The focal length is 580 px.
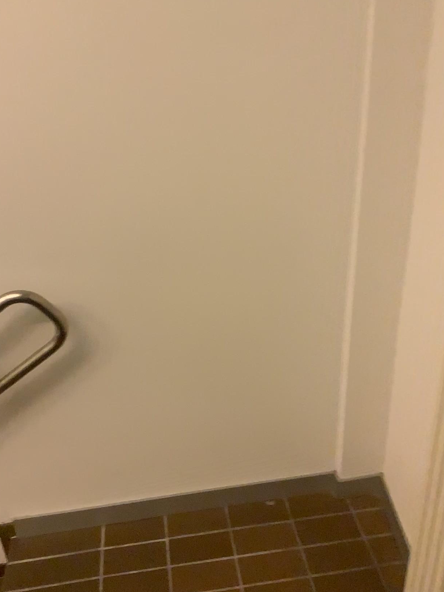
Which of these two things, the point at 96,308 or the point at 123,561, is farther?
the point at 123,561

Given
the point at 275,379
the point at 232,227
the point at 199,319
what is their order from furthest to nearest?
the point at 275,379, the point at 199,319, the point at 232,227

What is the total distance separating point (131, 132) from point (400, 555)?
1449mm

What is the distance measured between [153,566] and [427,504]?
2.88 feet

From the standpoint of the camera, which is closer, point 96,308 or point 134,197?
point 134,197

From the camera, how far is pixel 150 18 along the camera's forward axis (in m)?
1.27

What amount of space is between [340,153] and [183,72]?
45 centimetres

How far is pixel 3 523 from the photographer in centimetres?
190

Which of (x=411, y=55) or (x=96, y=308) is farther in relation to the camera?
(x=96, y=308)

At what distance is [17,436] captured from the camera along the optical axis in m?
1.75

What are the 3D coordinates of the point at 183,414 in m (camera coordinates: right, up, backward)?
(-0.12, -0.37, -1.79)

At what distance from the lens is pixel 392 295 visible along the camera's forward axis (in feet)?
5.42

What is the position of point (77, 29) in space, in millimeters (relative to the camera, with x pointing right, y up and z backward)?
(-318, 586, -1262)

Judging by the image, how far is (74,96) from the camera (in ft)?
4.35

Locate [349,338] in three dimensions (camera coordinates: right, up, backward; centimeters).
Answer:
(38, -13, -172)

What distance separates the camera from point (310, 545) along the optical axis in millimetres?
1811

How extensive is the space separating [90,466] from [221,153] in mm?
1061

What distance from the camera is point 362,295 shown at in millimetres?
1659

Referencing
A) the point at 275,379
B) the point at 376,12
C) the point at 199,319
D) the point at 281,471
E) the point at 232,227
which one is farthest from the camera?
the point at 281,471

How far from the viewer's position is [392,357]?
175 centimetres

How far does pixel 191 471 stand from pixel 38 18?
1382 millimetres

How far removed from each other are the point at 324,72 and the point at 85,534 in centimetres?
156

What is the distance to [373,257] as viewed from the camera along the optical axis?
5.26ft
